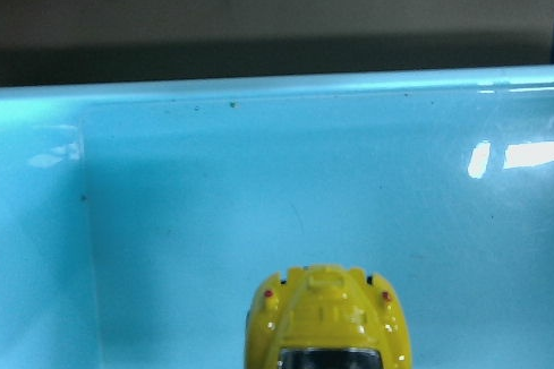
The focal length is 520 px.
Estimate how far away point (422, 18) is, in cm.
25.8
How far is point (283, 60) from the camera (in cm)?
26.0
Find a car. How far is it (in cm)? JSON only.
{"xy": [326, 333], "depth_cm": 12.9}
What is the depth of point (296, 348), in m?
0.13
